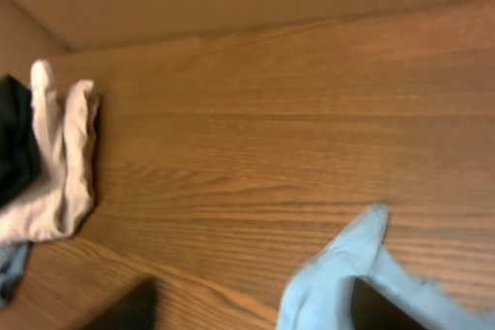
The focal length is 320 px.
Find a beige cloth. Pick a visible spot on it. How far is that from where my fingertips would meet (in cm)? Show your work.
Where the fingertips would meet: pixel (251, 291), depth ≈ 9.5 cm
Beige cloth: pixel (43, 215), depth ≈ 43.7 cm
Ahead = object depth − fingertip depth = 43.7 − 9.5 = 34.2 cm
Right of the fingertips ≈ -29.0 cm
Down from the fingertips ≈ 2.2 cm
Straight-line distance = √(ahead² + right² + down²) = √(34.2² + (-29.0)² + 2.2²) = 44.9 cm
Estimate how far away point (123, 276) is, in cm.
37.3
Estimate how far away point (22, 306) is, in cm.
41.8
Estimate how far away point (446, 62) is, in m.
0.336
